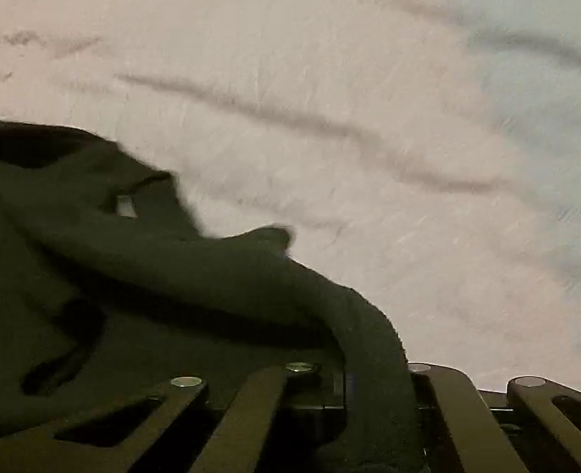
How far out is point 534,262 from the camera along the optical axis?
0.899ft

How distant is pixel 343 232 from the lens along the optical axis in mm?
322

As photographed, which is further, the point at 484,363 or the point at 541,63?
the point at 541,63

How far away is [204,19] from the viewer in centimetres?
50.8

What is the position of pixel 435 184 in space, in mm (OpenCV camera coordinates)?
(92, -33, 319)

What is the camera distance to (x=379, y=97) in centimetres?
37.5

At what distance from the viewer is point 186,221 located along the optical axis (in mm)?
353

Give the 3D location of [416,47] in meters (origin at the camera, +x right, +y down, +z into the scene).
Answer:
(0.103, -0.158, 0.402)

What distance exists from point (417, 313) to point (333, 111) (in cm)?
16.9

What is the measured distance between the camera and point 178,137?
413 millimetres

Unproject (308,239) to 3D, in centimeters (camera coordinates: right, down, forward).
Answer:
(1.1, 0.2, 32.7)

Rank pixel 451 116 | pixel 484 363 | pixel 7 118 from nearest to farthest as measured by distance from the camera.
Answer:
1. pixel 484 363
2. pixel 451 116
3. pixel 7 118

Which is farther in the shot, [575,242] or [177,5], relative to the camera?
[177,5]

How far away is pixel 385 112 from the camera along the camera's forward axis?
36.4cm

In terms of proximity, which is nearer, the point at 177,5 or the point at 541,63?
the point at 541,63

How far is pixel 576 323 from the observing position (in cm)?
24.8

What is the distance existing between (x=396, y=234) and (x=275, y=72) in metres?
0.192

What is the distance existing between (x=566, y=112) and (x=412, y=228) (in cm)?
15.2

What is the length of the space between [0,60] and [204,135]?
0.424 meters

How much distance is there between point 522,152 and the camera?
1.049 ft

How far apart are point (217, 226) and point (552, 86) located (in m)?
0.270

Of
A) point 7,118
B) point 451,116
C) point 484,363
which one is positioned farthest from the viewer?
point 7,118

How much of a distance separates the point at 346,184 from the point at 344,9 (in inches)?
8.41
